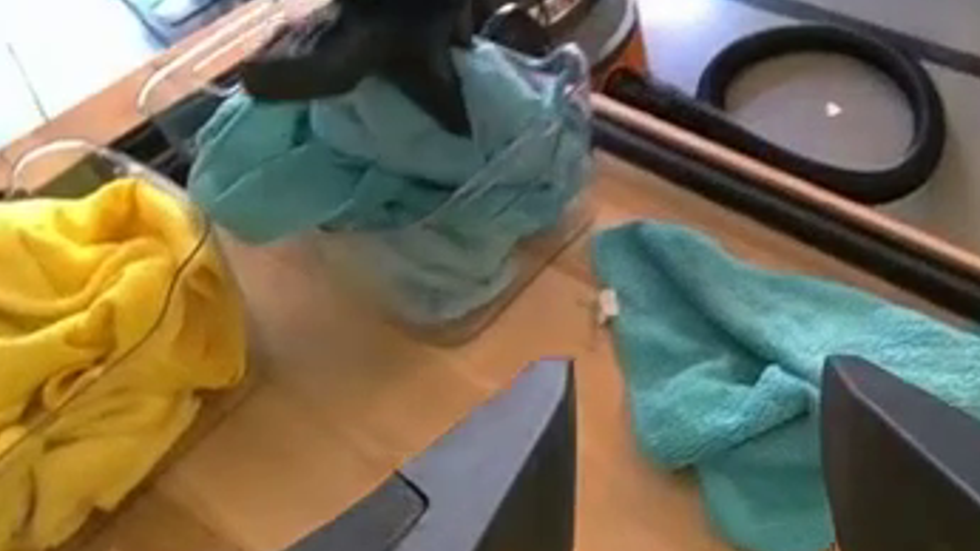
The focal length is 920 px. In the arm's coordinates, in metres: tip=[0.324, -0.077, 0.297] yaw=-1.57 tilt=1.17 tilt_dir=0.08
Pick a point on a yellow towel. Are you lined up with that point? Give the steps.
Yellow towel: at (4, 359)
Spot straight below the gripper: below the image
Gap right in the image ≈ -0.335 m
Gap up in the image ≈ 0.196 m
Image right, in the arm's axes = (cos(yaw), sin(yaw)) = (cos(-1.57), sin(-1.57)) = (0.001, -1.000)
Image up, in the arm's axes = (-sin(yaw), cos(yaw)) = (1.000, 0.001)
Move = gap right × image right + gap up × image up = -0.335 × (0.001, -1.000) + 0.196 × (1.000, 0.001) = (0.196, 0.335) m
New position = tip + move = (0.324, -0.077) + (0.196, 0.335) = (0.520, 0.258) m
Distance to move = √(0.196² + 0.335²) = 0.388 m
Lined up (within 0.02 m)? 0.388 ≥ 0.02, so no
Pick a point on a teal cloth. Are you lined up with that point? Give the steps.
Teal cloth: at (345, 166)
Spot straight below the gripper: below the image
Gap right in the image ≈ -0.201 m
Gap up in the image ≈ 0.320 m
Image right, in the arm's axes = (cos(yaw), sin(yaw)) = (cos(-1.57), sin(-1.57)) = (0.001, -1.000)
Image up, in the arm's axes = (-sin(yaw), cos(yaw)) = (1.000, 0.001)
Move = gap right × image right + gap up × image up = -0.201 × (0.001, -1.000) + 0.320 × (1.000, 0.001) = (0.320, 0.201) m
New position = tip + move = (0.324, -0.077) + (0.320, 0.201) = (0.644, 0.124) m
Distance to move = √(0.320² + 0.201²) = 0.378 m
Lined up (within 0.02 m)? 0.378 ≥ 0.02, so no
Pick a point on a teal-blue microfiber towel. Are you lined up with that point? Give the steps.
Teal-blue microfiber towel: at (731, 330)
Spot straight below the gripper: below the image
Gap right in the image ≈ -0.004 m
Gap up in the image ≈ 0.252 m
Image right, in the arm's axes = (cos(yaw), sin(yaw)) = (cos(-1.57), sin(-1.57)) = (0.001, -1.000)
Image up, in the arm's axes = (-sin(yaw), cos(yaw)) = (1.000, 0.001)
Move = gap right × image right + gap up × image up = -0.004 × (0.001, -1.000) + 0.252 × (1.000, 0.001) = (0.252, 0.004) m
New position = tip + move = (0.324, -0.077) + (0.252, 0.004) = (0.576, -0.073) m
Distance to move = √(0.252² + 0.004²) = 0.252 m
Lined up (within 0.02 m)? 0.252 ≥ 0.02, so no
